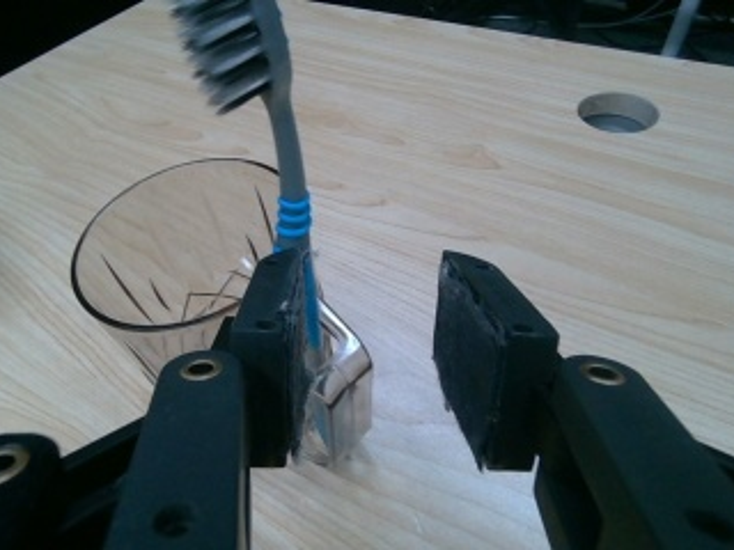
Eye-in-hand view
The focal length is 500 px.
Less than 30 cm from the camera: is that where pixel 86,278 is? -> yep
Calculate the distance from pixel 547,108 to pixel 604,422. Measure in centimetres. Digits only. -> 33.9
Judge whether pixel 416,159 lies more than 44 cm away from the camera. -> nope
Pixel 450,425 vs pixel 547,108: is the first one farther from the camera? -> nope
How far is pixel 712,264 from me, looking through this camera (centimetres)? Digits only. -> 25.9
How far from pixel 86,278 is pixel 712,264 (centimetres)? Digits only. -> 28.2
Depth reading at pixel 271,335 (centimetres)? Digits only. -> 7.3
